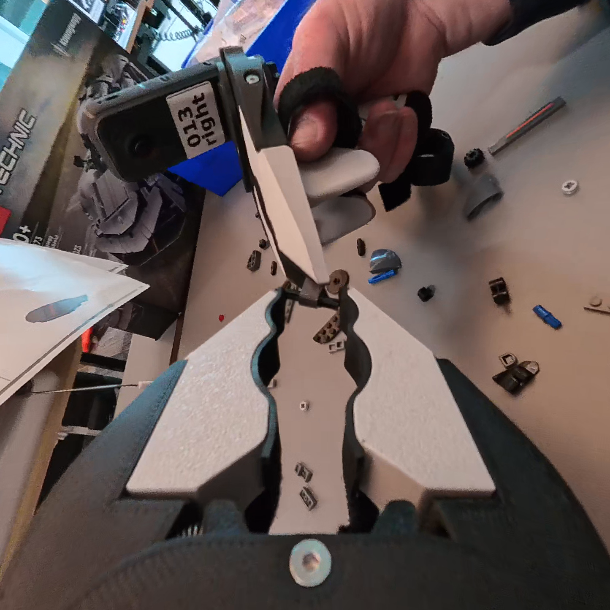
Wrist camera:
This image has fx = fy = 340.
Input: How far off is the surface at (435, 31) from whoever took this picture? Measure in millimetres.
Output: 196 mm
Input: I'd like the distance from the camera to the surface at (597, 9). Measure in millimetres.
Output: 239 mm
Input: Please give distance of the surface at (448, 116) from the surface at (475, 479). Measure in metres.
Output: 0.314 m
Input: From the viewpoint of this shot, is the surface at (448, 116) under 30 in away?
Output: yes
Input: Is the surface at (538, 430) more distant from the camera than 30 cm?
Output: no
